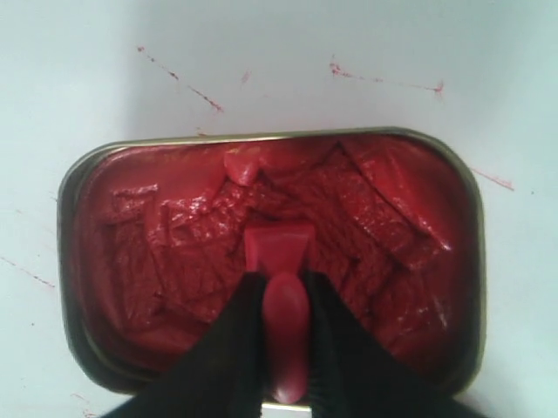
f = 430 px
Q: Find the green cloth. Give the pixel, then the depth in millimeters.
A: There isn't a green cloth in this view.
Q: Where along the depth axis is point (225,254), counting from the camera, in millimeters? Tell me briefly.
A: It's about 151 mm away.
Q: Find the real distance, not the image one, between point (203,16) and point (457,195). [millimeters] Tell me briefly.
A: I get 115 mm.
